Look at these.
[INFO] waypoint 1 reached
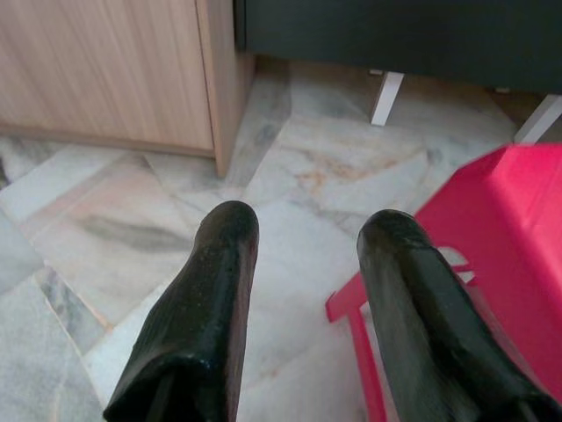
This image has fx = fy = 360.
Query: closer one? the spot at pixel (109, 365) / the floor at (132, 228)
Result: the spot at pixel (109, 365)
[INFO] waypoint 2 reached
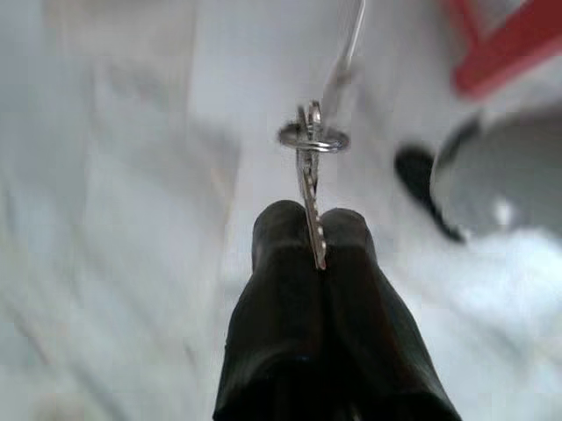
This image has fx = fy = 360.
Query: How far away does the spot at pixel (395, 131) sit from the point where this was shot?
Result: roughly 59.5 cm
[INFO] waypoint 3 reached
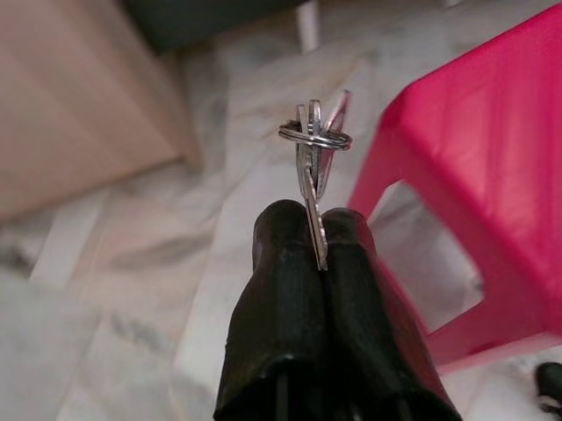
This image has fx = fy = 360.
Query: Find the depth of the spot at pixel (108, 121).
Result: roughly 62.9 cm
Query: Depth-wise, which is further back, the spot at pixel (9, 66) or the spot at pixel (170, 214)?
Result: the spot at pixel (170, 214)
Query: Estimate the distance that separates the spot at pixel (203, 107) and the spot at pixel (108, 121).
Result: roughly 32.3 cm
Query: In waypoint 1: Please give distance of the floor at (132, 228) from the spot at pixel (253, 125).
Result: roughly 38.5 cm
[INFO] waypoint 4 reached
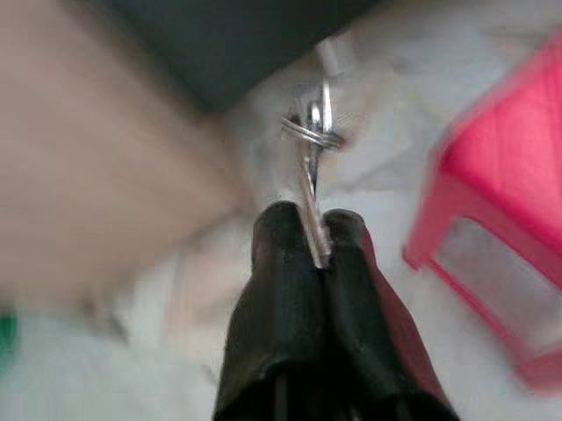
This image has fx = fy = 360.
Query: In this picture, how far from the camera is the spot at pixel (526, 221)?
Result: roughly 28.8 cm
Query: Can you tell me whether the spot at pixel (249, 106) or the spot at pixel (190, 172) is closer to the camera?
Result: the spot at pixel (190, 172)
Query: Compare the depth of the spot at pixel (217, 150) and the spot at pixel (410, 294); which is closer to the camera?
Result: the spot at pixel (410, 294)
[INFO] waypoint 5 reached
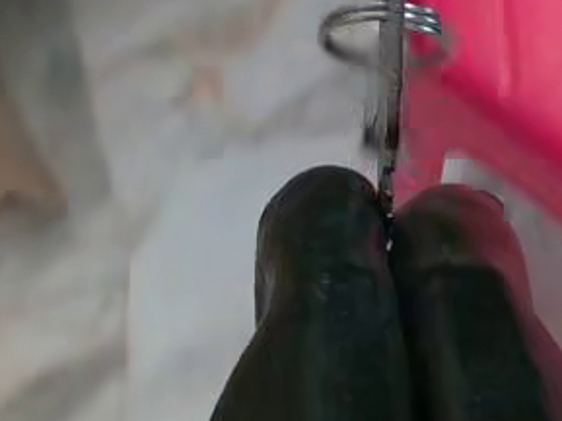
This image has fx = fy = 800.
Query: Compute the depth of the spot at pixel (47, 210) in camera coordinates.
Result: roughly 87.5 cm
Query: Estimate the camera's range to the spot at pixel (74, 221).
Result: roughly 86.4 cm
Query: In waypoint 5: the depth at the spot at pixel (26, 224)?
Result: roughly 87.7 cm
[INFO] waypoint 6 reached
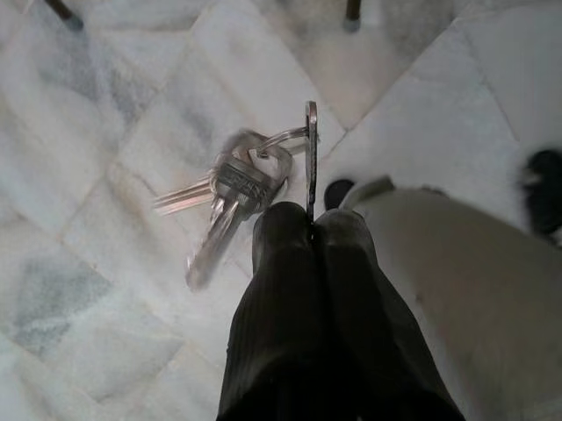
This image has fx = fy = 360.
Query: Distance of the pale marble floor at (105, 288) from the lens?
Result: roughly 70.0 cm
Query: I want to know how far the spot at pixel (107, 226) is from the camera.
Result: roughly 67.2 cm
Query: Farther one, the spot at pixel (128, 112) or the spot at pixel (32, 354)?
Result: the spot at pixel (32, 354)
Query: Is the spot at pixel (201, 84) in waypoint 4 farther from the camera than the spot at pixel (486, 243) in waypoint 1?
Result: yes
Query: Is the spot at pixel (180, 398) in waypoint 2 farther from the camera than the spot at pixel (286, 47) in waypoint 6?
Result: yes
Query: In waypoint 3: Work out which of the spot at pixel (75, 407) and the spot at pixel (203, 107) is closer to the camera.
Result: the spot at pixel (75, 407)
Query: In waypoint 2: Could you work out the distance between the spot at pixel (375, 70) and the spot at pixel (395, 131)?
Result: roughly 10.4 cm
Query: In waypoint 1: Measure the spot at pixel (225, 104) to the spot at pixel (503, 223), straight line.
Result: roughly 55.6 cm
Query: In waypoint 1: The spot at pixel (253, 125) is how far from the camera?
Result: roughly 89.6 cm
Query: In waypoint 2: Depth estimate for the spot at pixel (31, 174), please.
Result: roughly 80.6 cm
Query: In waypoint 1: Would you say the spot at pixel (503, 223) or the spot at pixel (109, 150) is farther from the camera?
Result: the spot at pixel (109, 150)
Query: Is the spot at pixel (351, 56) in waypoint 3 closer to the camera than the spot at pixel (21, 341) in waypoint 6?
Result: no
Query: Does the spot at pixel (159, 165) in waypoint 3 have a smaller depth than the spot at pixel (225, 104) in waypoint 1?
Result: no
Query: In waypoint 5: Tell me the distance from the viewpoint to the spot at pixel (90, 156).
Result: roughly 88.5 cm
